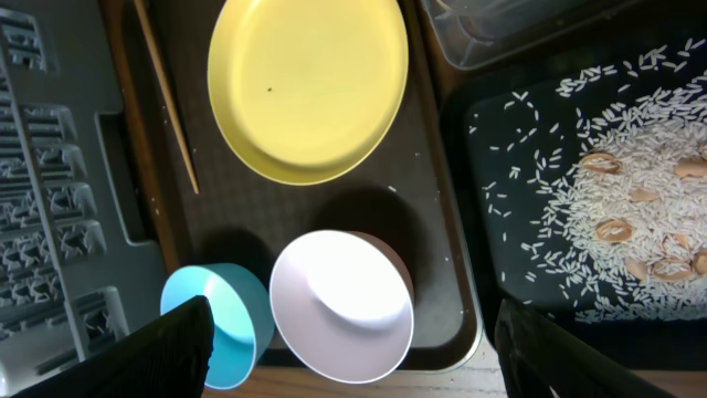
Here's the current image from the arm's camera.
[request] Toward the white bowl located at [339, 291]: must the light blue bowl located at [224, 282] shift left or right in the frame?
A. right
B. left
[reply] A.
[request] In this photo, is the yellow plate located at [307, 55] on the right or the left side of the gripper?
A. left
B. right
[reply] A.
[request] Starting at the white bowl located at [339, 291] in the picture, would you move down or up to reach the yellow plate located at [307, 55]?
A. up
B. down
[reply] A.
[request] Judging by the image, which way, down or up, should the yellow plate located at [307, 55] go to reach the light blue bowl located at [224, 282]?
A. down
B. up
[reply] A.
